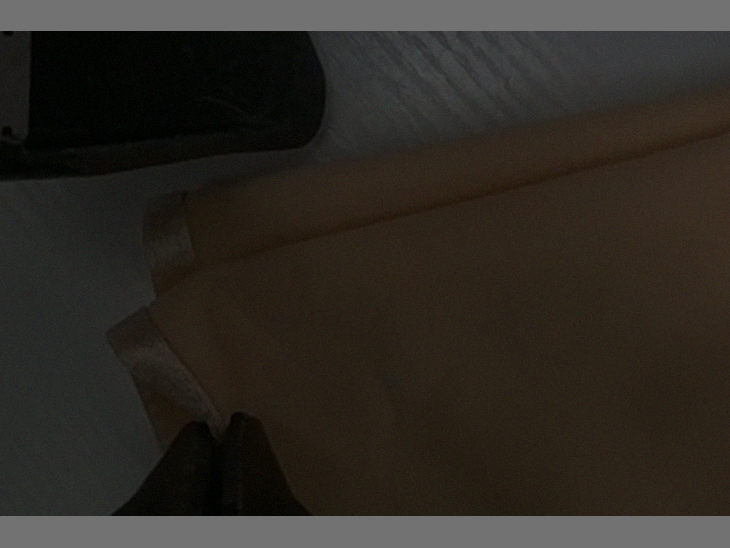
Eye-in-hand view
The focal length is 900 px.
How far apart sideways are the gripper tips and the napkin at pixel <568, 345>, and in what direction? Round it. Right 0.06 m.
